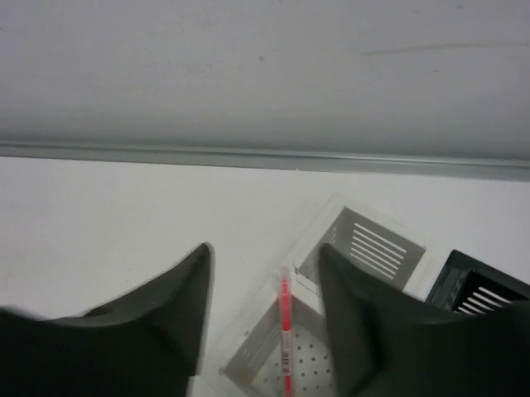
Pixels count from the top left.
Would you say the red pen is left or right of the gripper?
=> right
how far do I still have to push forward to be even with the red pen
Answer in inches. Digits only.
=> 1.0
